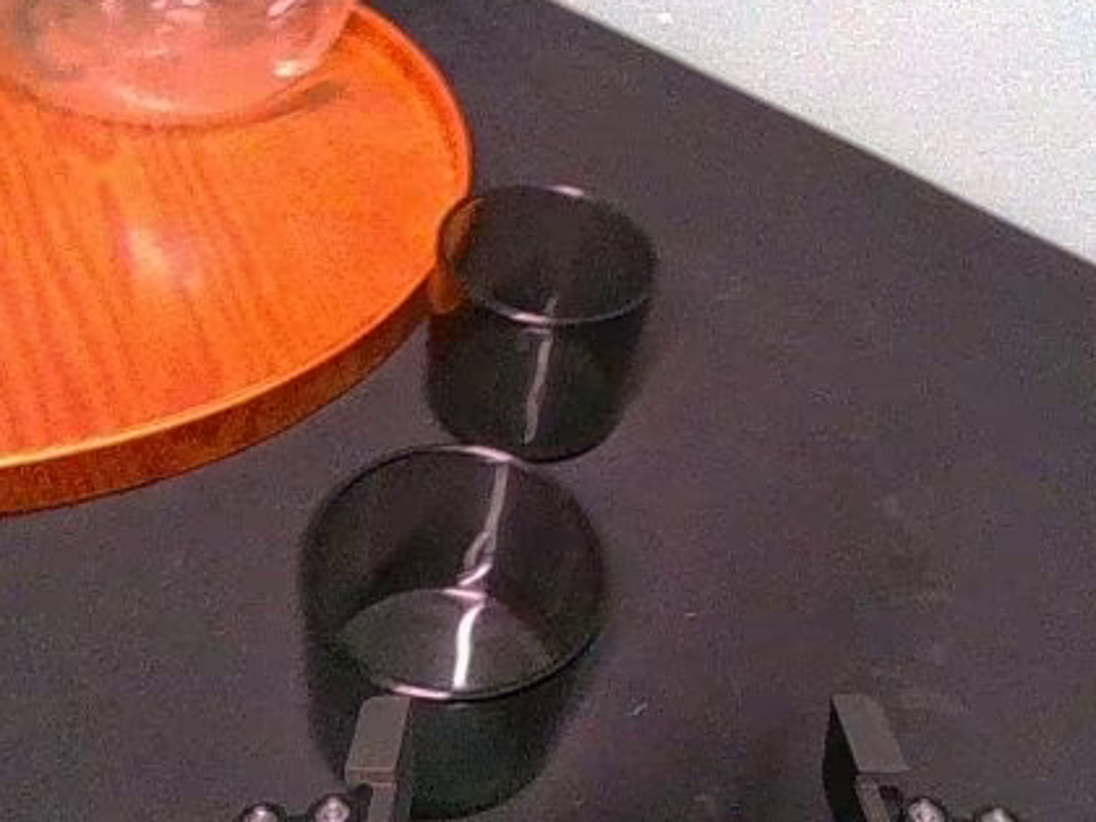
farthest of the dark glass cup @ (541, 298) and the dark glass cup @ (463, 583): The dark glass cup @ (541, 298)
